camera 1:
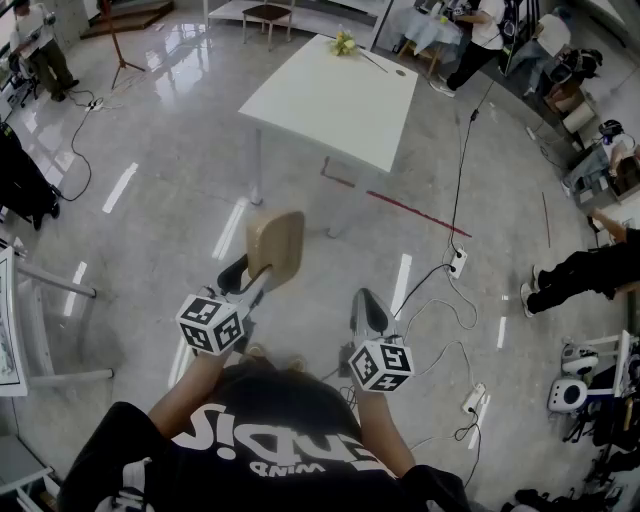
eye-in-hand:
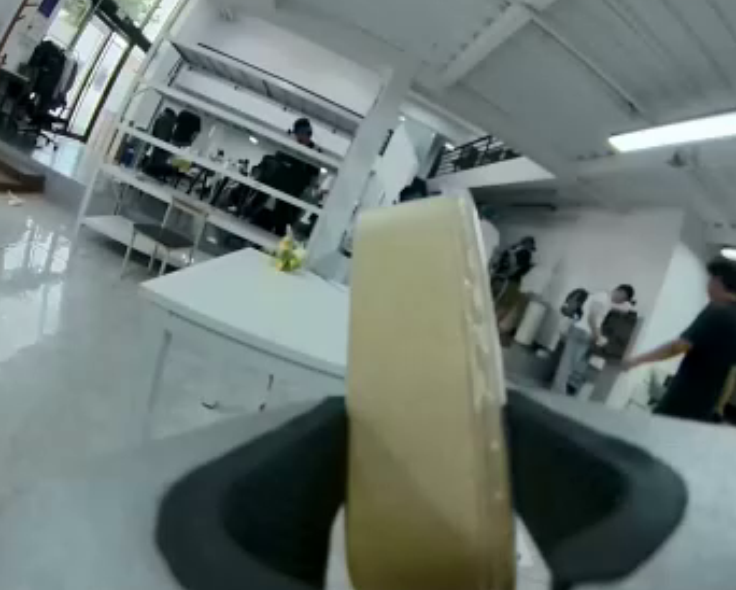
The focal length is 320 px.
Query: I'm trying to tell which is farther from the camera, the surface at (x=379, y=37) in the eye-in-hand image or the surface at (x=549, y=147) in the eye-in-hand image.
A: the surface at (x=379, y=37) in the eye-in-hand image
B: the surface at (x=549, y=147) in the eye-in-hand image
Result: B
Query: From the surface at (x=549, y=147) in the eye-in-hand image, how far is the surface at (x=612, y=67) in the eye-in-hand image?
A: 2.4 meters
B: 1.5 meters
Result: B
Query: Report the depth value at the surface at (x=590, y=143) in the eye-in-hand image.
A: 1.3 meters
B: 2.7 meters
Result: B
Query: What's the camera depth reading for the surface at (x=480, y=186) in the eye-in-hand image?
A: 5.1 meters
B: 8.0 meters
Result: A
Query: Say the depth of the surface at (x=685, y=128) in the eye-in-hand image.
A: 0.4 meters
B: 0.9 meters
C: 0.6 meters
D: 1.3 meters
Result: D
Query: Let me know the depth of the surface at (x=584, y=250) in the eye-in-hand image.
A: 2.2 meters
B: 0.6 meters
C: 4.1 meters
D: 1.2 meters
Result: C
